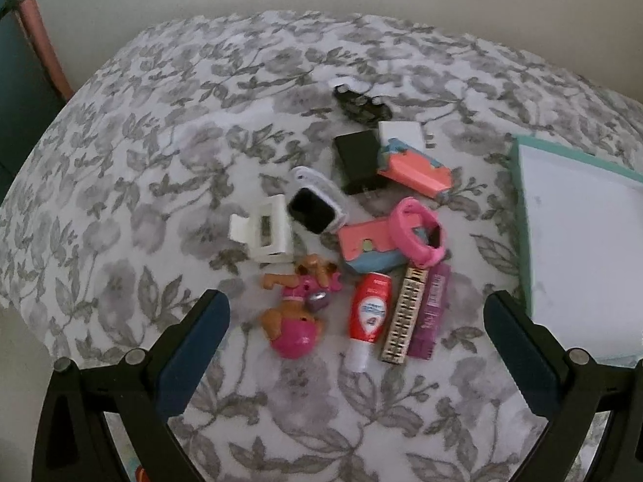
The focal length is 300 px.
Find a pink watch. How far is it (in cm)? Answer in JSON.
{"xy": [423, 255], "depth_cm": 21.3}
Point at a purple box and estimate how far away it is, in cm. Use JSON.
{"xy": [433, 299], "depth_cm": 22.0}
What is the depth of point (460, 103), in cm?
34.9
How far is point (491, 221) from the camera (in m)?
0.268
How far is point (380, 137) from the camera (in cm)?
28.6
